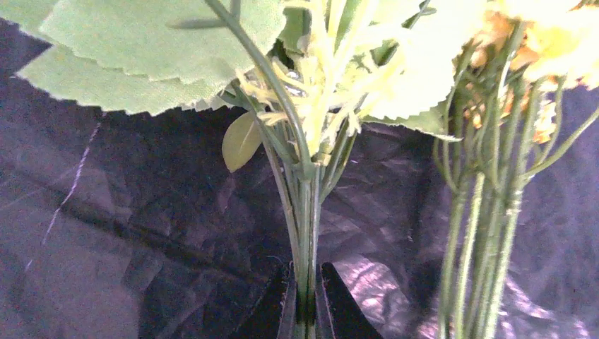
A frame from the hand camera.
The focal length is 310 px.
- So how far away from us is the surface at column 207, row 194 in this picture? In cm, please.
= 10.2
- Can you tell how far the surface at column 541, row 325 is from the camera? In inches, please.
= 4.9
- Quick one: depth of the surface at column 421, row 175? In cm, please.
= 12.2
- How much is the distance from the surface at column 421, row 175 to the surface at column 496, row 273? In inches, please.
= 1.7
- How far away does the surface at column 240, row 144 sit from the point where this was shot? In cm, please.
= 10.5
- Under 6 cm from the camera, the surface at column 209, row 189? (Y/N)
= N
